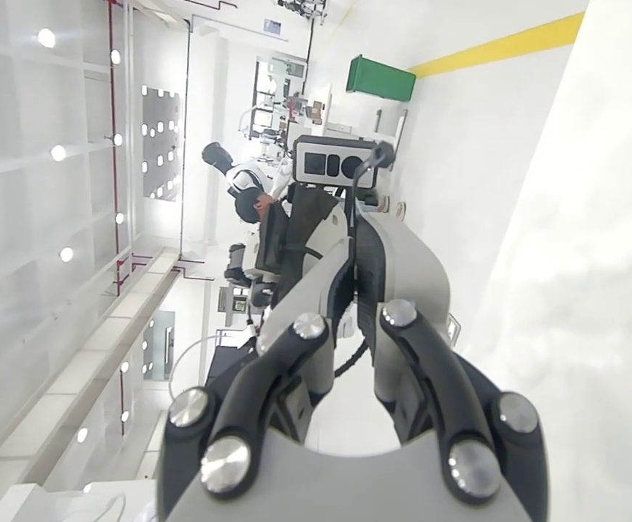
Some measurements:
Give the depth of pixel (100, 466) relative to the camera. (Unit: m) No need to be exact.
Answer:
Maybe 6.44 metres.
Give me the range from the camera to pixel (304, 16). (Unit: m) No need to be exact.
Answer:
About 6.15 metres.
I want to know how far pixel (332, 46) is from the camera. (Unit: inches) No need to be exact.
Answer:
Its depth is about 209 inches.
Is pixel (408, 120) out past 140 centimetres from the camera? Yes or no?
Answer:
Yes
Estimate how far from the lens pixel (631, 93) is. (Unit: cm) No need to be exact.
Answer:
The depth is 23 centimetres.
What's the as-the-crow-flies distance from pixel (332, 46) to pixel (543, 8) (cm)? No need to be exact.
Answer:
Best guess: 504 centimetres.
